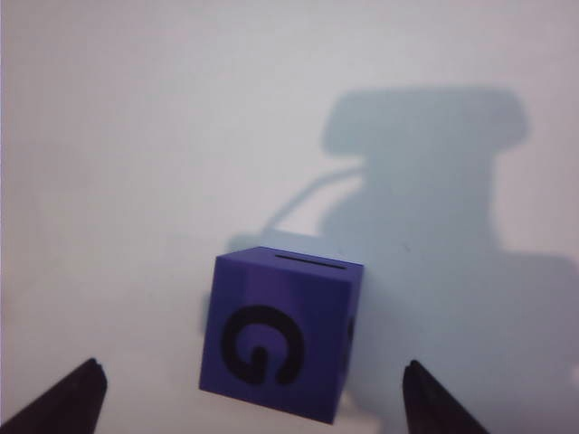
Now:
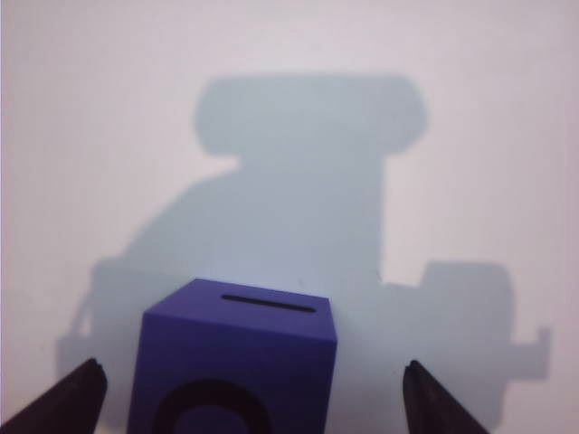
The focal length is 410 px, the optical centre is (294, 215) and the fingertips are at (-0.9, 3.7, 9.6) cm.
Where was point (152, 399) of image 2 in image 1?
[221, 317]
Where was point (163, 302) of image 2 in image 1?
[231, 253]
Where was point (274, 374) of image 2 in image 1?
[305, 305]
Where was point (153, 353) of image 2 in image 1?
[222, 285]
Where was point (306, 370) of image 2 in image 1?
[328, 304]
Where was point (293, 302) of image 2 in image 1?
[330, 263]
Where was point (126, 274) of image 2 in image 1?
[207, 242]
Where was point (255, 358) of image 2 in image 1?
[291, 292]
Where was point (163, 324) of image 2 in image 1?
[229, 265]
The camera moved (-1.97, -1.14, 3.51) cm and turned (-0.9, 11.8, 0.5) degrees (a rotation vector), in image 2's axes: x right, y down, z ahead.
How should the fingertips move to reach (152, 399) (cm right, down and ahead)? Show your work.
In image 1: (221, 317)
Lens distortion: small
With the camera's turn undone = (221, 317) rotated by (0.9, -11.8, -0.5) degrees = (131, 317)
Disparity in y = 317 − 399 = -82 px
Pixels from centre = 317 − 215 = 102 px
Depth = (focal length × move down − pixels from centre × move ahead) / disparity = (410 × (-1.14) − 102 × 3.51) / (-82) = (-467.4 − 358.02) / (-82) = -825.42 / (-82) = 10.1 cm
Right of the camera = (x − centre x) × depth / focal length = (152 − 294) × 10.1 / 410 = -3.5 cm
Down from the camera = (y − centre y) × depth / focal length = (399 − 215) × 10.1 / 410 = 4.5 cm
From the fingertips = (right, down, depth) − fingertips = (-3.5, 4.5, 10.1) − (-0.9, 3.7, 9.6) = (-2.6, 0.8, 0.5) cm
Between the fingers? maybe
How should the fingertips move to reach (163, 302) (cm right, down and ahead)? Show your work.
In image 1: (231, 253)
Lens distortion: small
With the camera's turn undone = (231, 253) rotated by (0.9, -11.8, -0.5) degrees = (141, 249)
Disparity in y = 249 − 302 = -53 px
Pixels from centre = 249 − 215 = 34 px
Depth = (focal length × move down − pixels from centre × move ahead) / disparity = (410 × (-1.14) − 34 × 3.51) / (-53) = (-467.4 − 119.34) / (-53) = -586.74 / (-53) = 11.1 cm
Right of the camera = (x − centre x) × depth / focal length = (163 − 294) × 11.1 / 410 = -3.5 cm
Down from the camera = (y − centre y) × depth / focal length = (302 − 215) × 11.1 / 410 = 2.4 cm
From the fingertips = (right, down, depth) − fingertips = (-3.5, 2.4, 11.1) − (-0.9, 3.7, 9.6) = (-2.6, -1.3, 1.5) cm
Between the fingers? no
